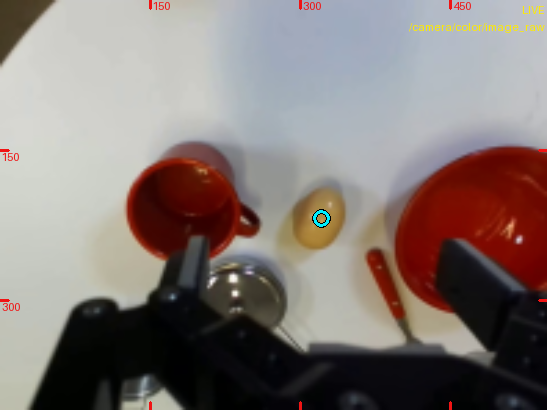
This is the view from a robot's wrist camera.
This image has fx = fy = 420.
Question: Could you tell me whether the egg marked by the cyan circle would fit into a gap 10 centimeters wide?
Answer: yes

